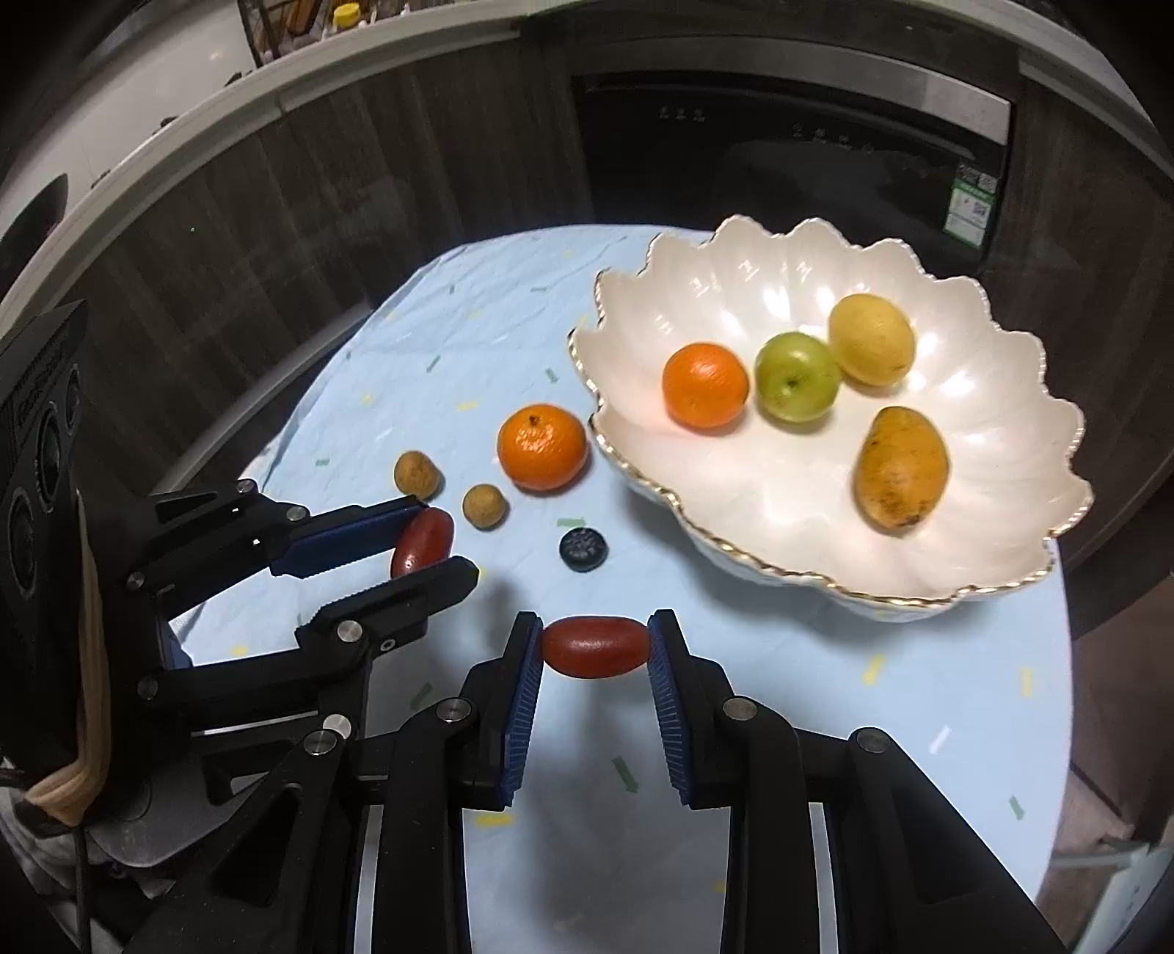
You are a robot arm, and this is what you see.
Edge to edge, the blueberry spans 2.1 cm.
The range from the camera to the scalloped white bowl is 20.7 cm.
Looking through the camera, the yellowish fruit at (870, 332) is about 20.3 cm away.
